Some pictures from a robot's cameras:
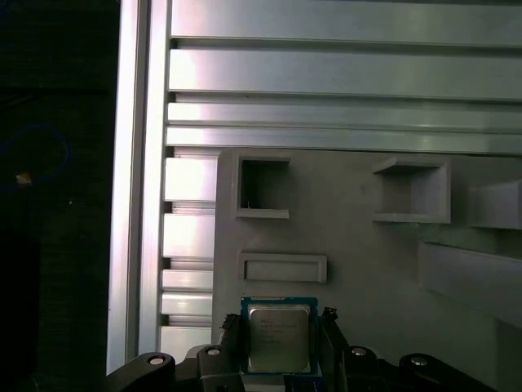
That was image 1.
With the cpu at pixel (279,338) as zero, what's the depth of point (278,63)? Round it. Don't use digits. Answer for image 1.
Eight centimetres

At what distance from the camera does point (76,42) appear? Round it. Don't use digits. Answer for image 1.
One hundred ten centimetres

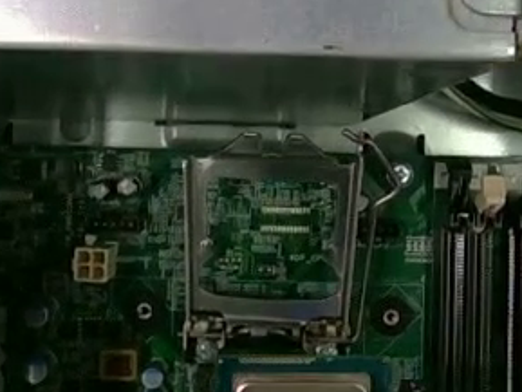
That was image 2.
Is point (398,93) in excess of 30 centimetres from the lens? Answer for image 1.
No

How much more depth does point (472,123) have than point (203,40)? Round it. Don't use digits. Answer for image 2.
Fifteen centimetres

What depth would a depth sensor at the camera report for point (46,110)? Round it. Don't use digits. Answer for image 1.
One hundred ten centimetres

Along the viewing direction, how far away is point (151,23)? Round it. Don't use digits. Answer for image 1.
Twenty-four centimetres

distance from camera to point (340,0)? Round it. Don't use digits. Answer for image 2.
Eight centimetres

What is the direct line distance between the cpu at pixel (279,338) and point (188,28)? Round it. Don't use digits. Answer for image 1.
Twenty-two centimetres

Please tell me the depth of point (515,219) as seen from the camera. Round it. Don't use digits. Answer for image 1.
Nineteen centimetres

